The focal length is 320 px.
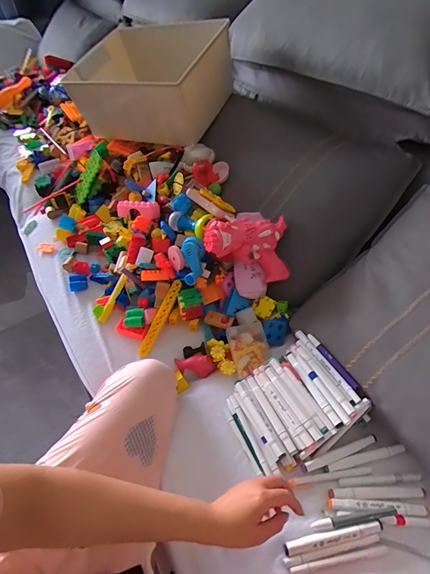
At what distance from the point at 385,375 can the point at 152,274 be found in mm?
488

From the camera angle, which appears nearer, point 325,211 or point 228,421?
point 228,421

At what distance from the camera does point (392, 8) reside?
581 millimetres

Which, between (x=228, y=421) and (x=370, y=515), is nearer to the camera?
(x=370, y=515)

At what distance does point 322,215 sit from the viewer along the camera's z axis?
2.432 ft

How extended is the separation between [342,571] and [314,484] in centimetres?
10.8

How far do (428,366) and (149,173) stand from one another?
0.765 m

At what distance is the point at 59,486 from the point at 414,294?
581 millimetres

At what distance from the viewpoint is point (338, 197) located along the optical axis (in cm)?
73.2

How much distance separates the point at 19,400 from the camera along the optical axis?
103.9 centimetres

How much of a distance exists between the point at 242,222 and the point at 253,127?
39.0cm

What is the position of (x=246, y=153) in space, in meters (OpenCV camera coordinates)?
(0.085, -0.361, 0.876)

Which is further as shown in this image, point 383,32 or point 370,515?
point 383,32

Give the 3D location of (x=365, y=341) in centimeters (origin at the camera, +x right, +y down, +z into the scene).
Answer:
(26.2, 9.5, 56.3)

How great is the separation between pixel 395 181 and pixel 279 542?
2.305 ft

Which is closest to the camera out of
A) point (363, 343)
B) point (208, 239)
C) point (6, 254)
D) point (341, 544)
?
point (341, 544)

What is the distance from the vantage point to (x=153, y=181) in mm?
825

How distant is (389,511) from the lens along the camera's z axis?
19.37 inches

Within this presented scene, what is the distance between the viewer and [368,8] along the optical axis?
60.8 cm

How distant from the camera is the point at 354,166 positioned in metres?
0.736

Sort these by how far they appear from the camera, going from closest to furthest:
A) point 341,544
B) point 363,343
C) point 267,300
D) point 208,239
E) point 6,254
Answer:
1. point 341,544
2. point 363,343
3. point 208,239
4. point 267,300
5. point 6,254

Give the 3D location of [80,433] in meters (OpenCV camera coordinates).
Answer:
(-0.210, 0.228, 0.506)

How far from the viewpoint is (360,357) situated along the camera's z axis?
56.2 cm
